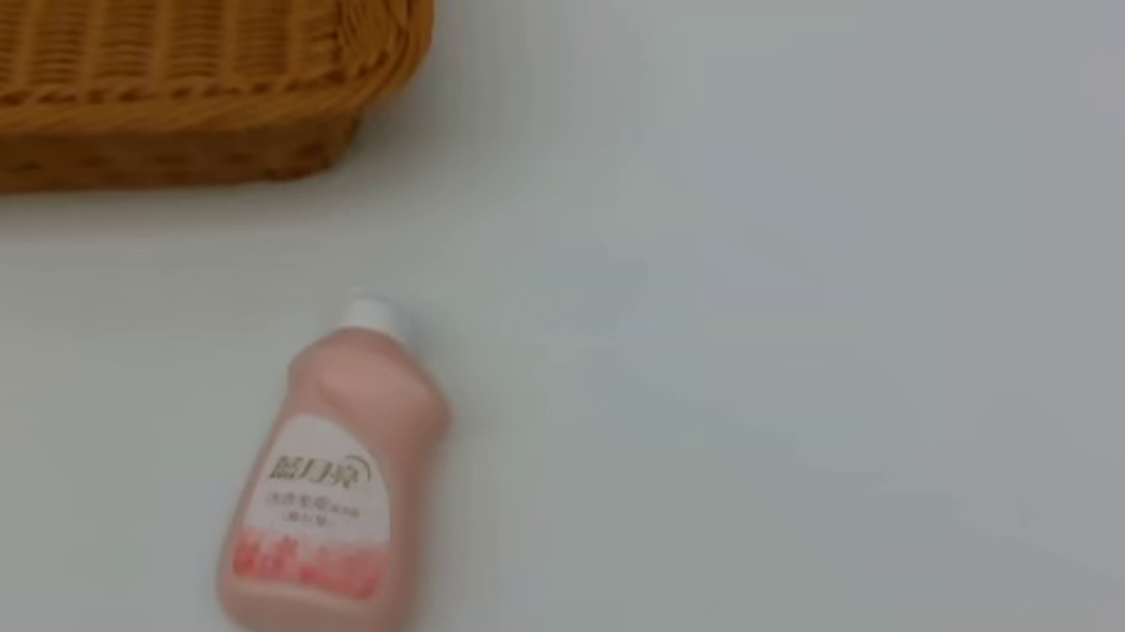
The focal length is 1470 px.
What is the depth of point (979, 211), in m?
0.50
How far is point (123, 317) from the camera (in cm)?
49.3
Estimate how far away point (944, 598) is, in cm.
41.7
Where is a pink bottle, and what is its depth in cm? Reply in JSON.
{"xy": [322, 552], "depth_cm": 39.6}
